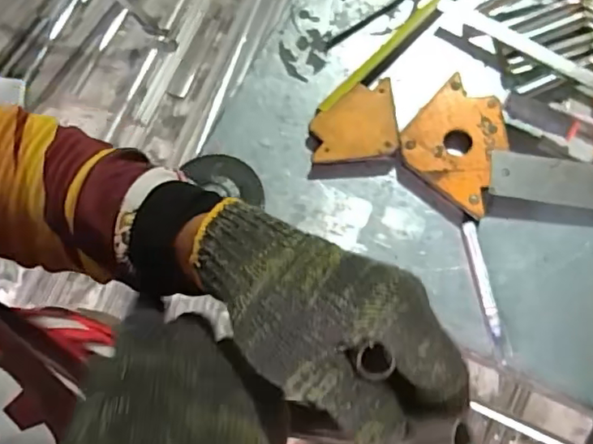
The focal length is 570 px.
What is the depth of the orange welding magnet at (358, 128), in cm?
55.9
